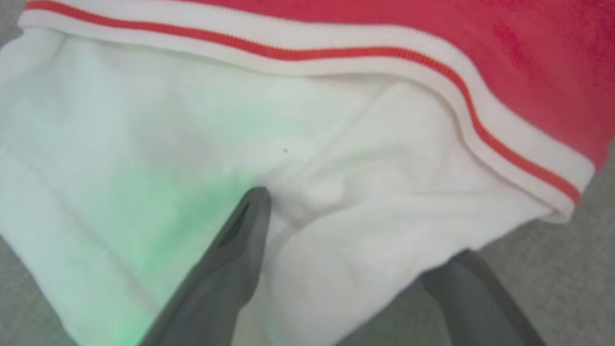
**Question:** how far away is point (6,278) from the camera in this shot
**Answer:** Roughly 10.9cm

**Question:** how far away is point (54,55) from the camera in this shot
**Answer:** Roughly 11.0cm

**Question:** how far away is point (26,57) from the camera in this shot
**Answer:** Roughly 11.1cm

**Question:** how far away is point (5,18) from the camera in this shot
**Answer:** Roughly 12.1cm

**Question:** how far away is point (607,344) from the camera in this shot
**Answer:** Roughly 7.9cm

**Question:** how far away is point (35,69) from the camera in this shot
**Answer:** Roughly 11.1cm

